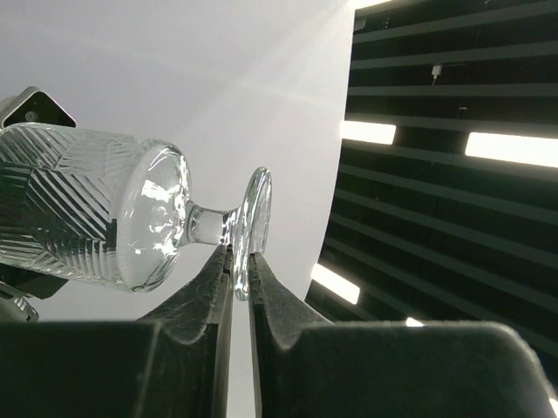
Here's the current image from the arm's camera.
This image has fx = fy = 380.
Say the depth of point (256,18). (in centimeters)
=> 60.9 centimetres.
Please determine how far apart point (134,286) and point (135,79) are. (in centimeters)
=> 46.4 centimetres.
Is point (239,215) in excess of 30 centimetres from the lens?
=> No.
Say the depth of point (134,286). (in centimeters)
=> 14.0 centimetres.
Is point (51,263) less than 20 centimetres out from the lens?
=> Yes.
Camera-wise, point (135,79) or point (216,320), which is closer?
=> Point (216,320).
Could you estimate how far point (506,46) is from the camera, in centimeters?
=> 179.4 centimetres.
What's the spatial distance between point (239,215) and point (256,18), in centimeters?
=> 55.9 centimetres.
